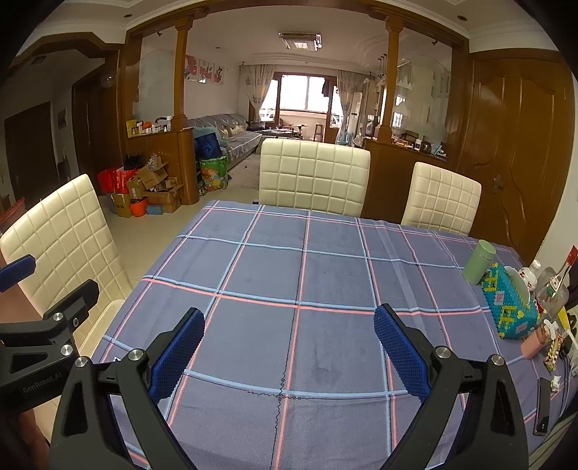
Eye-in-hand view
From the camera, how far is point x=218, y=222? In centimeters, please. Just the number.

61.1

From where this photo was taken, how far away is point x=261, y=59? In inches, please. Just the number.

155.4

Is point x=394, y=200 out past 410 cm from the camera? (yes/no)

no

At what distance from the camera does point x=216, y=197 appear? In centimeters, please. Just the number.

252.1

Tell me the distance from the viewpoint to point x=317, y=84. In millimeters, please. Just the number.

4594

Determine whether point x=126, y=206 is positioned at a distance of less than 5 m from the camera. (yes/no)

yes

